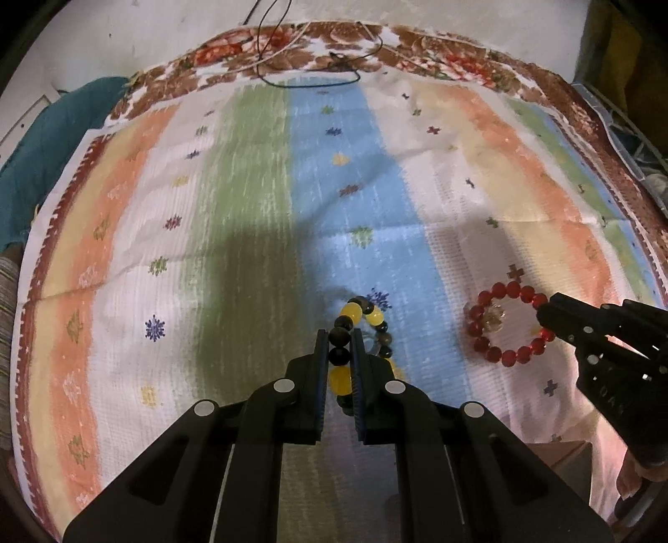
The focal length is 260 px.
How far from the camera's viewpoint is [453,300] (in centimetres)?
19.3

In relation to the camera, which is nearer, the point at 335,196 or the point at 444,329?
the point at 444,329

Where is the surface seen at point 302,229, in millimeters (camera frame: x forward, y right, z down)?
(223, -31, -41)

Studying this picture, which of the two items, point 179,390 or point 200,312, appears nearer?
point 179,390

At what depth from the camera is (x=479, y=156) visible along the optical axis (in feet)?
0.94

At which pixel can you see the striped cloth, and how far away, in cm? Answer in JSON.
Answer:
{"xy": [233, 217], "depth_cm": 22.7}

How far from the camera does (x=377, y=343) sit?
17.1 cm

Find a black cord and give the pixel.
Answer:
(308, 86)

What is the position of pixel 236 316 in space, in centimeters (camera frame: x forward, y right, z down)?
(18.4, -7.8, 3.2)

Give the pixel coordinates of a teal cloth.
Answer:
[37,159]

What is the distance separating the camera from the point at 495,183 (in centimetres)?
26.1

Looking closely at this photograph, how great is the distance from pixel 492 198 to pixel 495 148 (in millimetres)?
140

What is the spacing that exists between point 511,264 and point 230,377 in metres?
0.26

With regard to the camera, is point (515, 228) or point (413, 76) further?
point (413, 76)

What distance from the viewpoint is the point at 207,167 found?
26.0 cm

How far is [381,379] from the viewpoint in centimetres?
8.3

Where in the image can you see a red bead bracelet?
[486, 306]

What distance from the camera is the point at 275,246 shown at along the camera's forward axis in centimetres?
21.4

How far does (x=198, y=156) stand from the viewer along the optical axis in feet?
0.89

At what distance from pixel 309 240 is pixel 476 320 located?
0.511 feet

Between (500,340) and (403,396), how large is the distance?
0.16 m
